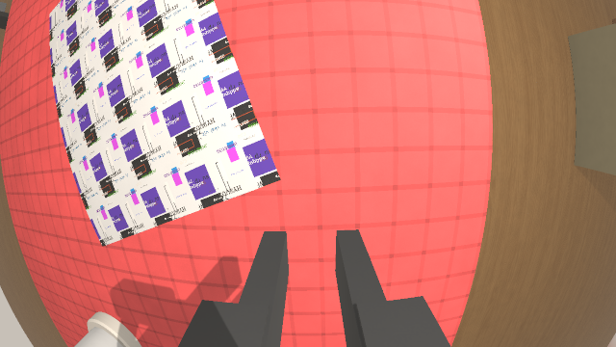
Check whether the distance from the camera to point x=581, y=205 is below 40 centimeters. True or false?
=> false
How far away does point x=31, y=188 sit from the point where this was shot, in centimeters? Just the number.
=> 19.8
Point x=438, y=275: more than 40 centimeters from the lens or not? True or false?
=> false
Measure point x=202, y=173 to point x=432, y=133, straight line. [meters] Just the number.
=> 0.170
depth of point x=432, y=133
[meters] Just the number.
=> 0.166
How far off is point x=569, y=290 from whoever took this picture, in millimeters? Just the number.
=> 1002
